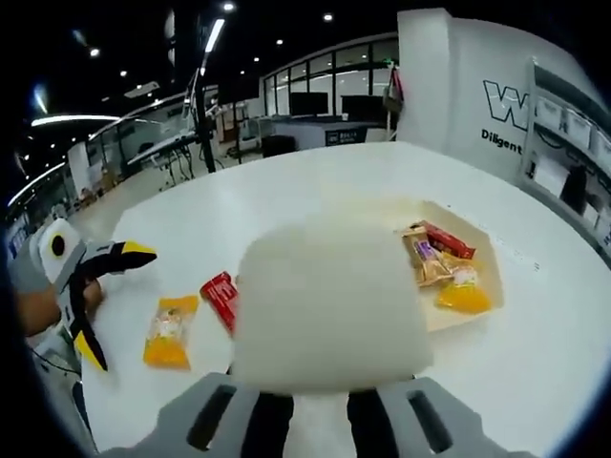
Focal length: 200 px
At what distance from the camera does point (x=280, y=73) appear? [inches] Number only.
163.6
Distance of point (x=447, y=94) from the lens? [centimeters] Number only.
141.7
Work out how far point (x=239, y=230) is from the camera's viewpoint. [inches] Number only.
10.6
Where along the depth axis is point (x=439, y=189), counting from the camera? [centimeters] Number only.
38.4
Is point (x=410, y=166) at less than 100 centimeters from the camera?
yes
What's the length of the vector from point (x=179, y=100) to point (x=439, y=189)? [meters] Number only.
5.954
